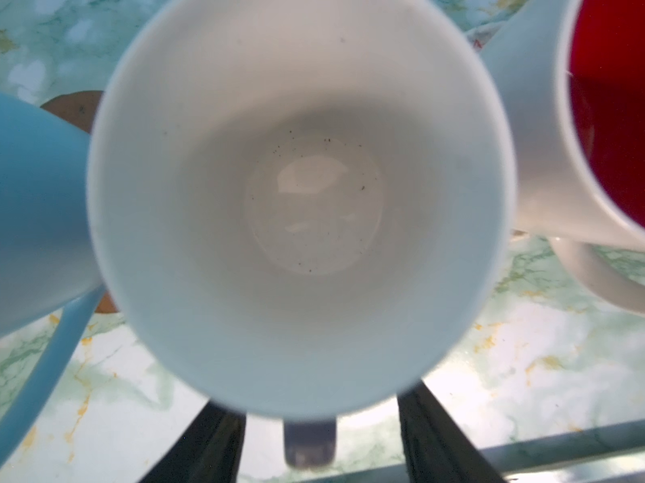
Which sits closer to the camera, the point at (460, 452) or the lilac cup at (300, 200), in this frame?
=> I'd say the point at (460, 452).
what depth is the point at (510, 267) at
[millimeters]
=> Looks like 154 mm.
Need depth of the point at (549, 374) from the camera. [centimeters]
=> It's roughly 16.2 cm from the lens.
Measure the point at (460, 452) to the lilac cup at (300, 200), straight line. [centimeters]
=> My estimate is 10.2 cm.
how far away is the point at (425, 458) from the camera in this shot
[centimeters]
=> It's roughly 7.5 cm from the lens.
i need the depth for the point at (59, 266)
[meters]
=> About 0.087 m from the camera.
